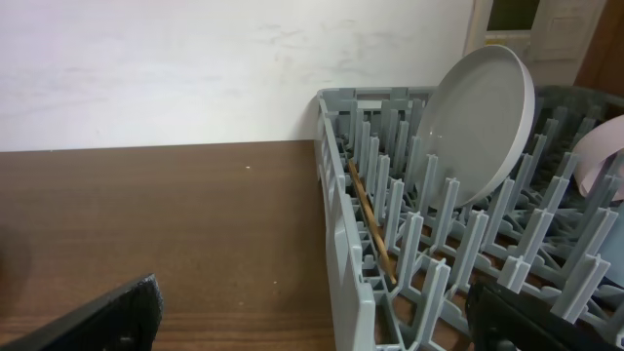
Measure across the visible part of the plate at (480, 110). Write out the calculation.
True size ≈ 18.2 cm
Edges: (434, 208), (512, 52)
Size in the image = sqrt((512 - 434)^2 + (208 - 52)^2) = 174 px
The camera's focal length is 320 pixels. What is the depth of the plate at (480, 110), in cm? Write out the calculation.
Depth = focal length * true size / size in the image = 320 * 18.2 / 174 = 33.5 cm
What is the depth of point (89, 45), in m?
0.515
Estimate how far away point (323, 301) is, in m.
0.294
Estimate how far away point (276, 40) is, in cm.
53.2
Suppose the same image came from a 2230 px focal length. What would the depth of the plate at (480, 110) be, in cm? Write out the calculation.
Depth = focal length * true size / size in the image = 2230 * 18.2 / 174 = 233.3 cm
